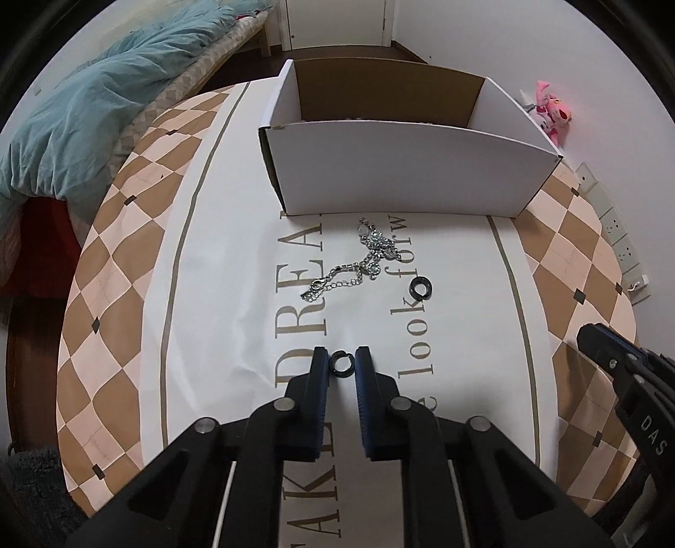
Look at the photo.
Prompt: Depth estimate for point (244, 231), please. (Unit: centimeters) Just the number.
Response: 16

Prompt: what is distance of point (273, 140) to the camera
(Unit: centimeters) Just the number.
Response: 11

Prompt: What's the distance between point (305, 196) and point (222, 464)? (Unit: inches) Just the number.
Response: 6

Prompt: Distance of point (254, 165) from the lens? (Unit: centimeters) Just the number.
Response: 19

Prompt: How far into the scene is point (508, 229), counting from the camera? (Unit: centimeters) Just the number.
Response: 16

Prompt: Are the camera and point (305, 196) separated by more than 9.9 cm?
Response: Yes.

